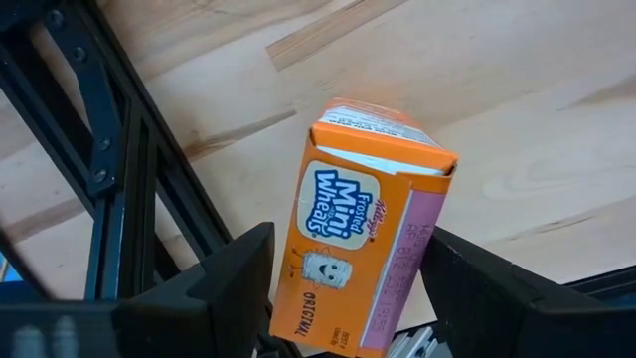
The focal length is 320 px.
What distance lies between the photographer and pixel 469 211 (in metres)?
0.226

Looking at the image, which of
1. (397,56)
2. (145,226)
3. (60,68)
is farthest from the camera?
(60,68)

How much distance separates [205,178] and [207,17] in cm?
10.8

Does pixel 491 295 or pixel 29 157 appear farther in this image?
pixel 29 157

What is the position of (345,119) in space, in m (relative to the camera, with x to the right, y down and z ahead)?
(0.008, -0.021, 0.108)

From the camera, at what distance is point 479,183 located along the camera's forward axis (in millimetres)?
219

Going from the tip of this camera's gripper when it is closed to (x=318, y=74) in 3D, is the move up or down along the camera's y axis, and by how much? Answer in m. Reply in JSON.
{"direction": "up", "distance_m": 0.087}

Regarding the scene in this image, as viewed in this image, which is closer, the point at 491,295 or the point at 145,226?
the point at 491,295

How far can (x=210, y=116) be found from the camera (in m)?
0.221

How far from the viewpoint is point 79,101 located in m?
0.223

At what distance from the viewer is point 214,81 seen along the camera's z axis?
212 mm

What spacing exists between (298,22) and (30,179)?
0.236m

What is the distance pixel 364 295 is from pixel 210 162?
0.549 ft

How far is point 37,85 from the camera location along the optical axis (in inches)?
8.33

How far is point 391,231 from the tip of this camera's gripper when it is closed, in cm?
1.8

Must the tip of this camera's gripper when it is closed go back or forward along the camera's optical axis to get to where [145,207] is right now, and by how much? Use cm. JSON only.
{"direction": "forward", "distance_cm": 7.0}

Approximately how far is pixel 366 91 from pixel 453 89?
0.178 feet

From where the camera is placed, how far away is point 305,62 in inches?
7.97

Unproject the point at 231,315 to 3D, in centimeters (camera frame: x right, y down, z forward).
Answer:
(-1.9, 2.9, 6.8)

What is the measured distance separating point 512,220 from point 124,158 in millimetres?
255

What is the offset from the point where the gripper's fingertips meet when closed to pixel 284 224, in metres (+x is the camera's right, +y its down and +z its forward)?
(-0.037, 0.013, 0.135)

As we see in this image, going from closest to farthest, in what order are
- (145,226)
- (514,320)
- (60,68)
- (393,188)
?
1. (514,320)
2. (393,188)
3. (145,226)
4. (60,68)

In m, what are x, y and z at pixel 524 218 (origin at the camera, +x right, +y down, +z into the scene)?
(0.143, 0.026, 0.224)

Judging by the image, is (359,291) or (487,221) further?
(487,221)

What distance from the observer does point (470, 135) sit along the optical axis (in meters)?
0.208

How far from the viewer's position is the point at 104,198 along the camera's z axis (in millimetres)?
176

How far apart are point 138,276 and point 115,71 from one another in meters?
0.129
